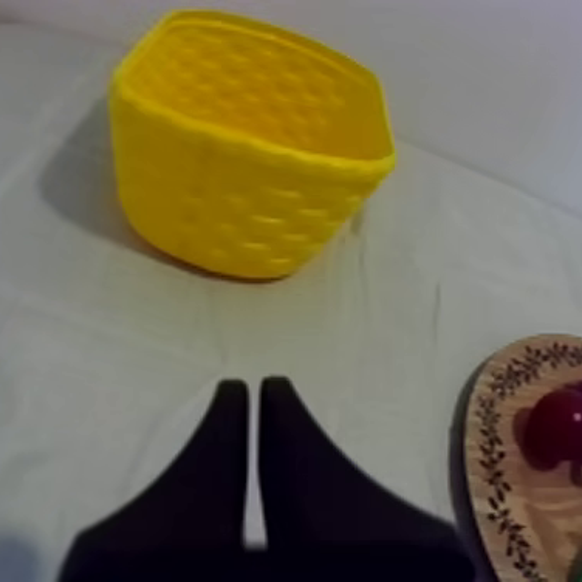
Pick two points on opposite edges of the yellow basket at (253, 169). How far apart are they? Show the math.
Real size ≈ 17.7 cm
Opposite edges: (109, 98), (367, 198)
Size in pixels = sqrt((367 - 109)^2 + (198 - 98)^2) = 277 px
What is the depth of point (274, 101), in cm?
53.4
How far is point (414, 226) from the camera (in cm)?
56.6
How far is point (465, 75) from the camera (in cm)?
61.7
